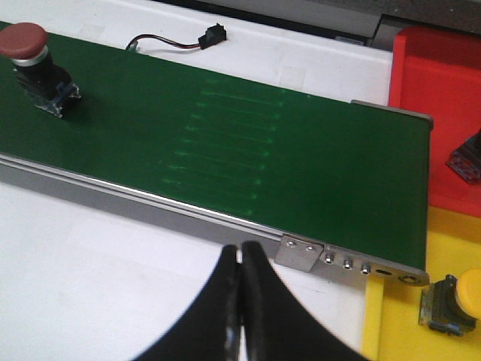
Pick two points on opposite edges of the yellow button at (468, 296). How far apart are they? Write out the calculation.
True span ≈ 3.1 cm
Edges: (468, 270), (468, 314)
Apparent span = 314 - 270 = 44 px
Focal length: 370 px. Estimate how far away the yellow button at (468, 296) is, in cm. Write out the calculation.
Depth = focal length × true span / apparent span = 370 × 3.1 / 44 = 26.1 cm
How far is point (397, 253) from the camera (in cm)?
28.7
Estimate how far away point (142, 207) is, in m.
0.376
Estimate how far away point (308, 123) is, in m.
0.349
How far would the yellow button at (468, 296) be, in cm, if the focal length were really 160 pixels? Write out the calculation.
Depth = focal length × true span / apparent span = 160 × 3.1 / 44 = 11.3 cm
